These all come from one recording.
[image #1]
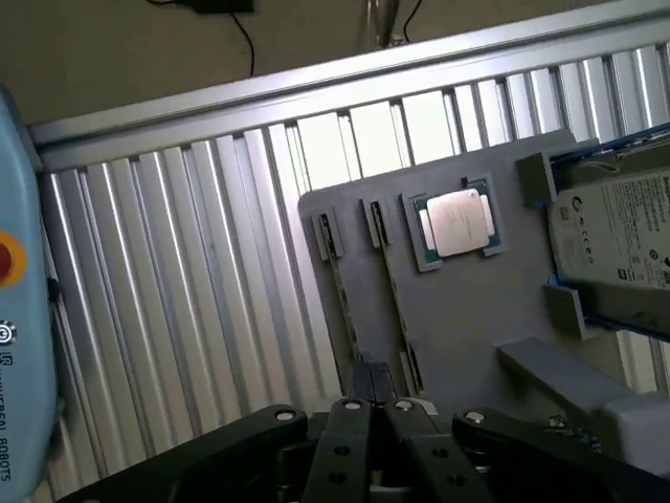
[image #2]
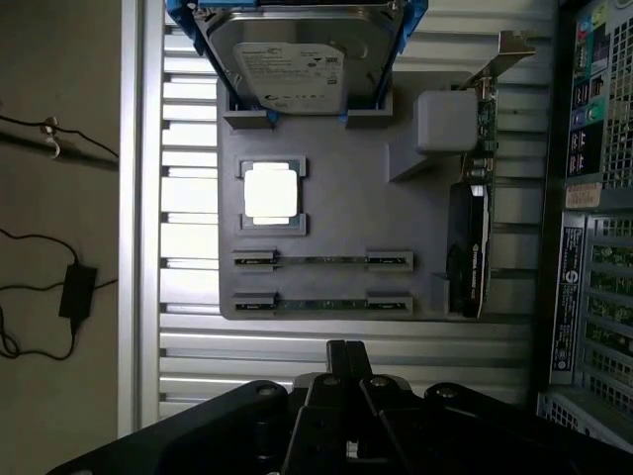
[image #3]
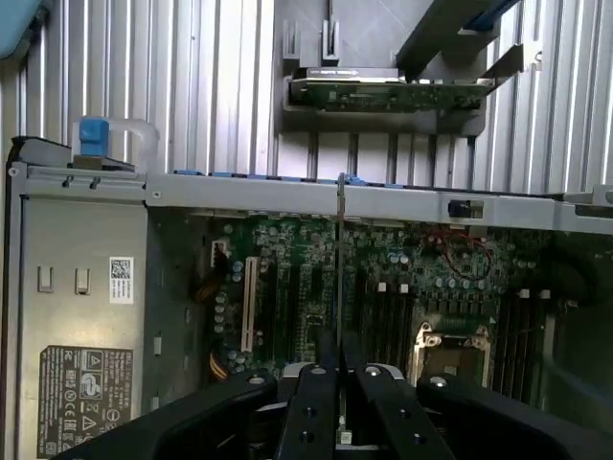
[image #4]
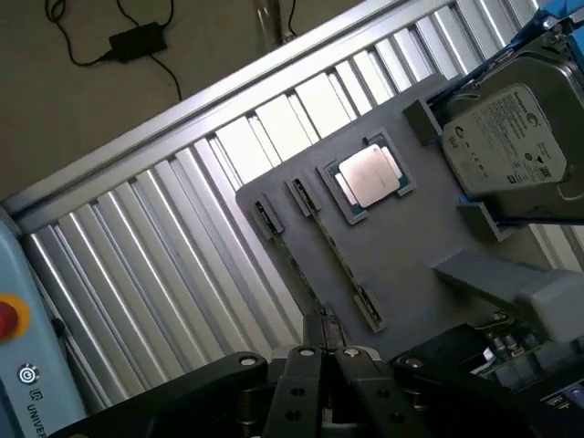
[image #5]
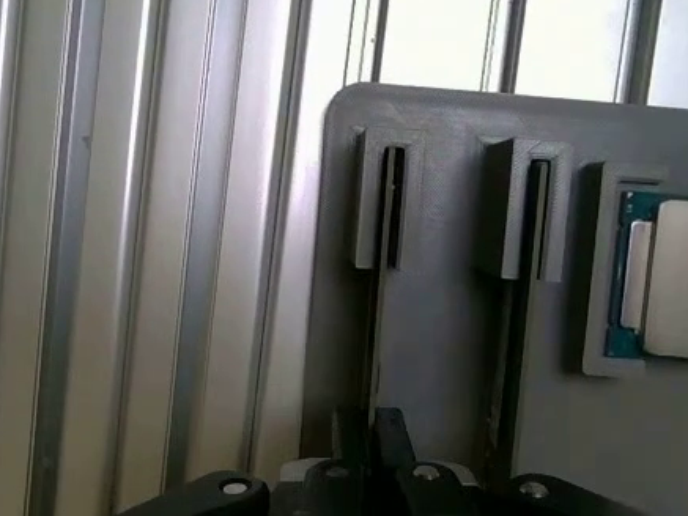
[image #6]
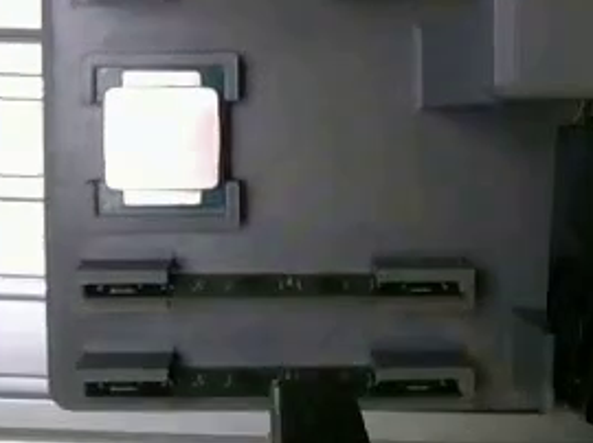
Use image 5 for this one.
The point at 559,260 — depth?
15.5 cm
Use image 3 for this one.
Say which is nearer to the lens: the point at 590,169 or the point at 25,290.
the point at 25,290
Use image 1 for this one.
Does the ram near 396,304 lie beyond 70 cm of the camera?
no
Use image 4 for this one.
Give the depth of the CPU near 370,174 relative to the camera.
29.4 cm
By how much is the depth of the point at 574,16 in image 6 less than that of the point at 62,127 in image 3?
16.6 cm
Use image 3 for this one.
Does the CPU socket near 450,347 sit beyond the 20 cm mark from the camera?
yes
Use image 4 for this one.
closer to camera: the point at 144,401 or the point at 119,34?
the point at 144,401
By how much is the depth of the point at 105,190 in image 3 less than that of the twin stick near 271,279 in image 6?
13.3 cm
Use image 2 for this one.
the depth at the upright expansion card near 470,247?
25.7 cm
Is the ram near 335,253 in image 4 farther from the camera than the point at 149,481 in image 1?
yes
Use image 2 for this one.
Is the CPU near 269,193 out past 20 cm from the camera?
yes
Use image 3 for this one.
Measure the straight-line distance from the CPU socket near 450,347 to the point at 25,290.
34.3 cm
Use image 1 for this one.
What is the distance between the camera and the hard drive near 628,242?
22.0 cm
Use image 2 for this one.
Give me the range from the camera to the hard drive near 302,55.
21.6 cm
